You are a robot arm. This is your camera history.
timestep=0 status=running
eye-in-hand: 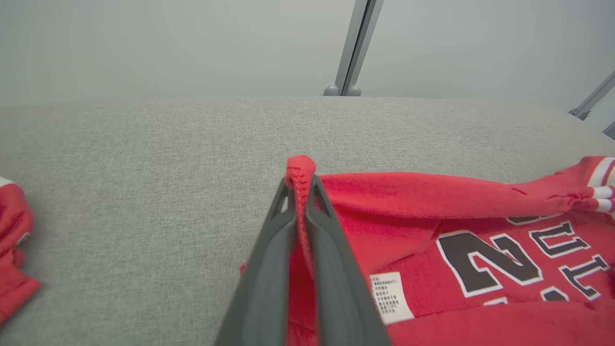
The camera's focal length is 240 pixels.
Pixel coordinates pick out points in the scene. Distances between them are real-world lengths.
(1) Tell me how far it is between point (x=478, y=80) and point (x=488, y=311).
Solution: 81.4 cm
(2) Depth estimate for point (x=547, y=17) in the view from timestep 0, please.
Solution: 61.5 cm
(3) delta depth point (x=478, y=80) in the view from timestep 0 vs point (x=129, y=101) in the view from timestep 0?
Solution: 44.1 cm
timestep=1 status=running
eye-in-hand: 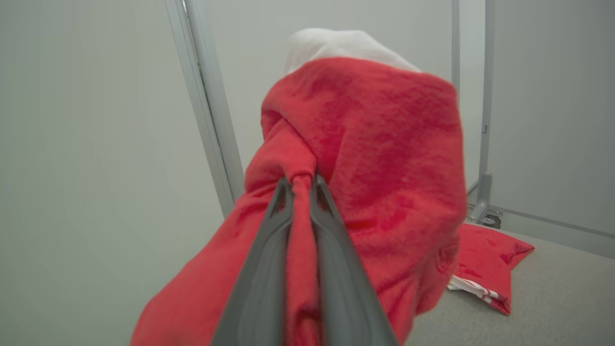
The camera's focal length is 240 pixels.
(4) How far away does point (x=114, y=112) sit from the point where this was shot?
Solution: 39.3 cm
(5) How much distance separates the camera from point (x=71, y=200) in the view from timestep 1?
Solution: 37.1 cm
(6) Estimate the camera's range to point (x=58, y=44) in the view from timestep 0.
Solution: 44.2 cm
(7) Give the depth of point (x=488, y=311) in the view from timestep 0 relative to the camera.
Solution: 14.3 cm
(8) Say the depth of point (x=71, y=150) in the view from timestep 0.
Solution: 20.9 cm
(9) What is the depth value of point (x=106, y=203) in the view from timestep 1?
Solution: 40.0 cm
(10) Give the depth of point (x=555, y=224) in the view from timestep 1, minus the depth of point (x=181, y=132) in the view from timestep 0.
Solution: 56.3 cm
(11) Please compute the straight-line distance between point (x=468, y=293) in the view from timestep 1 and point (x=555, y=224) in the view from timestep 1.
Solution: 76.5 cm
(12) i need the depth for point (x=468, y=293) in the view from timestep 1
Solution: 37.5 cm
